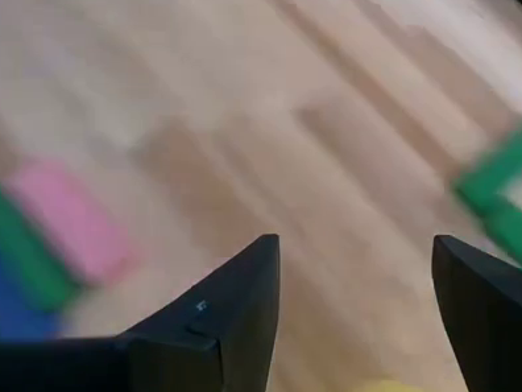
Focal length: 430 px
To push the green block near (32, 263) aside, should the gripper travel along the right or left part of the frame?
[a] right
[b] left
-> b
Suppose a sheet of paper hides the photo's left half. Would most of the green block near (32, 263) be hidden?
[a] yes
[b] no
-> a
